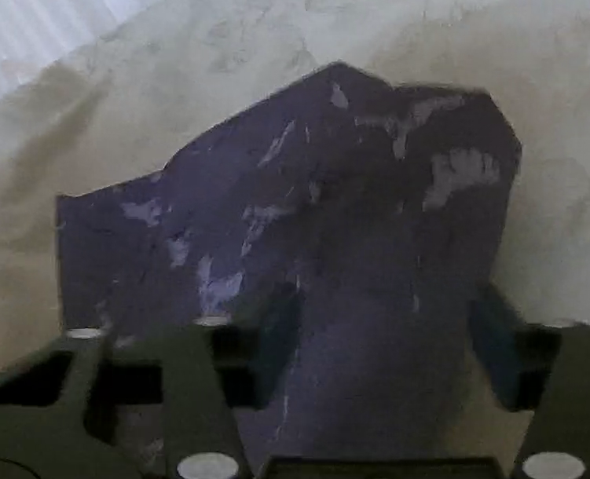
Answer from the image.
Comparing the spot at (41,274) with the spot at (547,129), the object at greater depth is the spot at (41,274).
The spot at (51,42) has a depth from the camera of 160.6 centimetres.
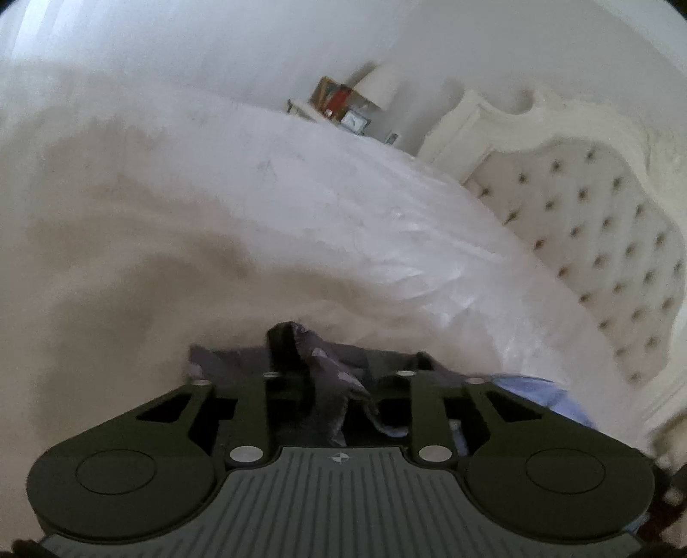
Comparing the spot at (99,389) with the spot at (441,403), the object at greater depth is the spot at (99,389).
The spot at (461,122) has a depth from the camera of 121.7 centimetres.
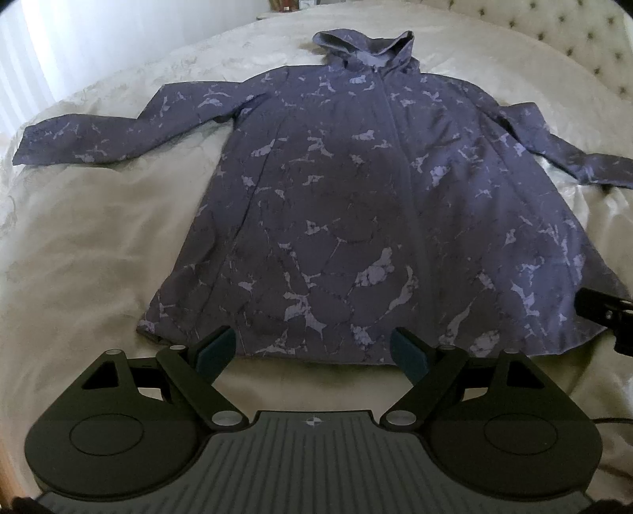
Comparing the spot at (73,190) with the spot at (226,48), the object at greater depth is the spot at (226,48).
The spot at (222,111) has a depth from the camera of 34.3 centimetres.
